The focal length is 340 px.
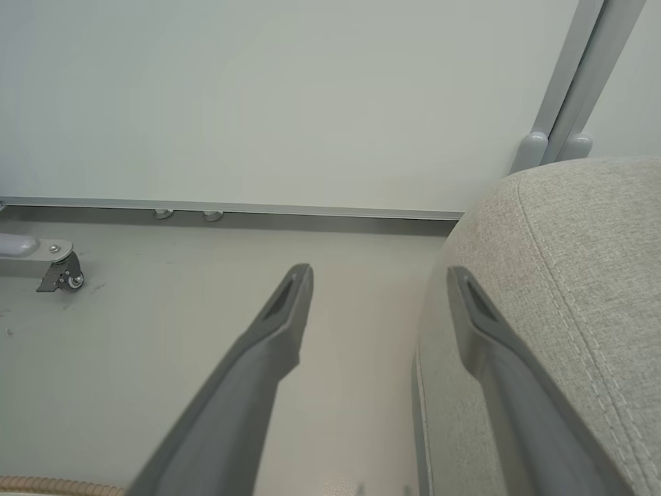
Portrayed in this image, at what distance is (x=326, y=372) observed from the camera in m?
0.473

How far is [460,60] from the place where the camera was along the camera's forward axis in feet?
1.343

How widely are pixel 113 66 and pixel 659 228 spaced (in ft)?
1.979

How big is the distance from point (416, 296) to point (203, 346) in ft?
1.102

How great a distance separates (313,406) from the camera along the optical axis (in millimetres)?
443

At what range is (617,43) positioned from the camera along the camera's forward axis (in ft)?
1.206

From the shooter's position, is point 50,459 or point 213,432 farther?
point 50,459

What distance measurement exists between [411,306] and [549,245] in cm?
36.5

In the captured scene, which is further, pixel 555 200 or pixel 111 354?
pixel 111 354

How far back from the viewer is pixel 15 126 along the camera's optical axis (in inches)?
21.66

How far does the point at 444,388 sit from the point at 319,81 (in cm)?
39.9

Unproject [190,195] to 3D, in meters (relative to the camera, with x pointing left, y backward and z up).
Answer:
(0.243, -0.617, 0.090)

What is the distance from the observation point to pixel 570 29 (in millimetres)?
367

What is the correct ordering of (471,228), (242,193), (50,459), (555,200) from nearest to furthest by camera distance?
1. (555,200)
2. (471,228)
3. (50,459)
4. (242,193)

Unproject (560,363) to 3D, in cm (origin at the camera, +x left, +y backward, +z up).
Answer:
(-10.9, -14.8, -5.5)

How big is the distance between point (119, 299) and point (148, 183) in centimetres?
19.8

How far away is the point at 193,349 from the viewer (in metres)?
0.512

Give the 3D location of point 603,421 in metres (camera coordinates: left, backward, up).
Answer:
(-0.111, -0.124, -0.071)

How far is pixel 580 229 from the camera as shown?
0.594 feet

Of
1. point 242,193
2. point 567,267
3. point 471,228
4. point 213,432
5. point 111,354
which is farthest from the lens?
point 242,193

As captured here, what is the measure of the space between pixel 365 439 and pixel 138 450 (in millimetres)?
274

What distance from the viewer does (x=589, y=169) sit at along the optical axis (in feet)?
0.715
